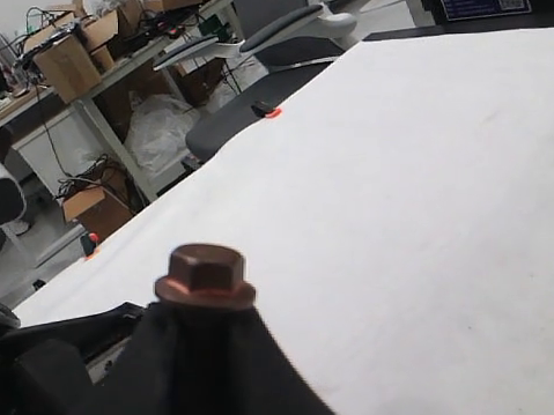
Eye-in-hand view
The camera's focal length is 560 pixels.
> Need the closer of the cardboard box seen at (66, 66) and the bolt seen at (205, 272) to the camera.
The bolt is closer.
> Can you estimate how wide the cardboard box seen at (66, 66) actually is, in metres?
I'd say 0.165 metres.
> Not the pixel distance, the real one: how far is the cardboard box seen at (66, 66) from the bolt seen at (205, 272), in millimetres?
Estimated: 1984 millimetres.
